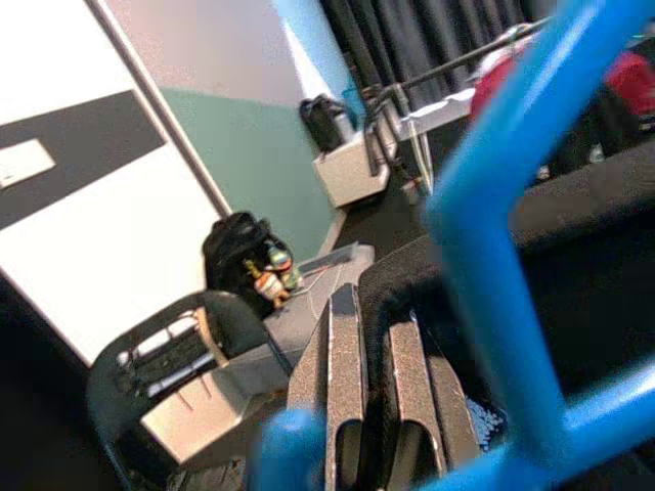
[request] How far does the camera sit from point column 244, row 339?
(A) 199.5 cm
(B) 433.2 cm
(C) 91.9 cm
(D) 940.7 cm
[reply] (C)
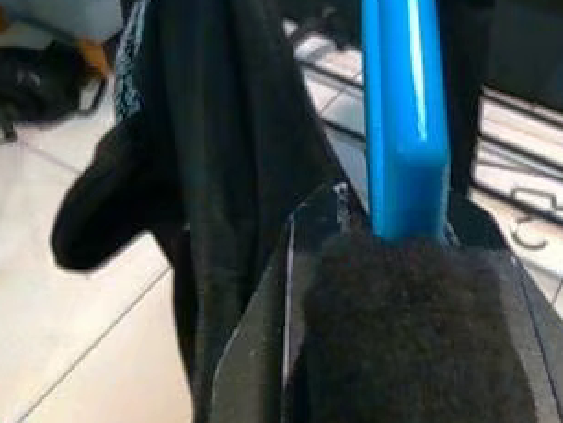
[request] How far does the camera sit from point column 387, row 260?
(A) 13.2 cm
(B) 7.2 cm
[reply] (B)
